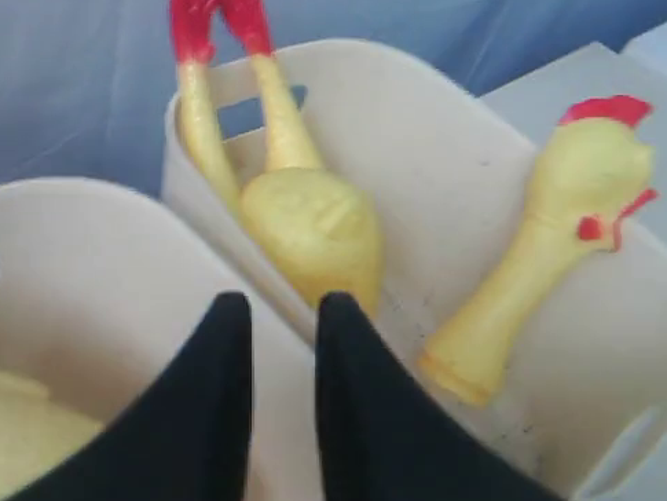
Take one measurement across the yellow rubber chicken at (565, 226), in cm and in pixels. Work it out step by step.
Real size ≈ 17.0 cm
Edges: (461, 399), (642, 101)
Size in pixels = √((642 - 461)² + (399 - 101)²) = 349 px
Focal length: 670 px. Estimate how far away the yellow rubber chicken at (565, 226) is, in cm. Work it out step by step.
Depth = focal length · real size / size in pixels = 670 · 17.0 / 349 = 32.6 cm
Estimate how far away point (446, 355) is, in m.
0.33
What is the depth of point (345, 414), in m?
0.08
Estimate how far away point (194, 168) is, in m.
0.29
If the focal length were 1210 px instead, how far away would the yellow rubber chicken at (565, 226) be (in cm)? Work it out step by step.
Depth = focal length · real size / size in pixels = 1210 · 17.0 / 349 = 58.9 cm
